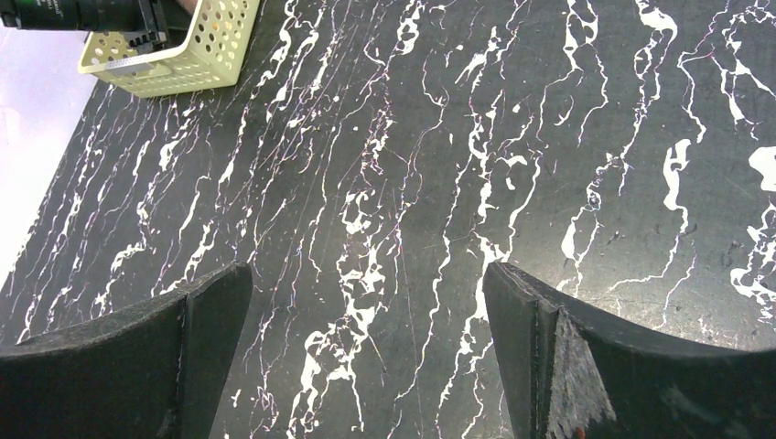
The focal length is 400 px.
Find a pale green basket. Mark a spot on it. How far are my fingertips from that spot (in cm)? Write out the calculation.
Where the fingertips would meet: pixel (366, 269), depth ~ 14.9 cm
Pale green basket: pixel (198, 66), depth ~ 46.4 cm
Ahead = object depth - fingertip depth = 46.4 - 14.9 = 31.5 cm
Right of the fingertips ~ -21.6 cm
Down from the fingertips ~ -20.3 cm
Straight-line distance = sqrt(ahead**2 + right**2 + down**2) = sqrt(31.5**2 + (-21.6)**2 + (-20.3)**2) = 43.3 cm
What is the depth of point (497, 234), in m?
0.311
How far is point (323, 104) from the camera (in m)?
0.427
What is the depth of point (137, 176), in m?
0.531
